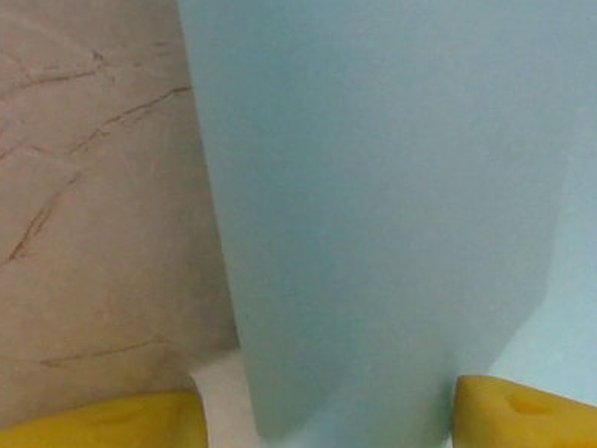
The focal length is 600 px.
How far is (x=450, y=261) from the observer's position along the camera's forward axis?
0.09 metres

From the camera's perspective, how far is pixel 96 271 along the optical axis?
78 mm

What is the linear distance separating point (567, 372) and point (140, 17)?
0.10 meters

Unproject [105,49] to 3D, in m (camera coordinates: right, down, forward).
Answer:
(-0.022, -0.020, 0.066)

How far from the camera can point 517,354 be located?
0.11 m

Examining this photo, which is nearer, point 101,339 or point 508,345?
point 101,339

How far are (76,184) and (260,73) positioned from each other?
2.6 cm

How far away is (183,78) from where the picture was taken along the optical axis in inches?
2.78

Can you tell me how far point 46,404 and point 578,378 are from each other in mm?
95

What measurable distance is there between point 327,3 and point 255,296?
41mm

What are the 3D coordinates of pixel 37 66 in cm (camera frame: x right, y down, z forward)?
(-2.9, -1.7, 6.5)

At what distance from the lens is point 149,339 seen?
8.5 cm

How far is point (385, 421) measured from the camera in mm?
102

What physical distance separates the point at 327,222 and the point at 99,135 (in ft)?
0.10

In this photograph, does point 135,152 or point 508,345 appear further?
point 508,345

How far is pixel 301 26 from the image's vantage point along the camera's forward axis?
0.229 ft

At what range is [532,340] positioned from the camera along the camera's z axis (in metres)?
0.11

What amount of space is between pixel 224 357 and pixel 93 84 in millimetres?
44

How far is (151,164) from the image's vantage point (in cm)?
7.4

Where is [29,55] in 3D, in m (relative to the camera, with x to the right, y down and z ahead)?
(-0.029, -0.018, 0.064)
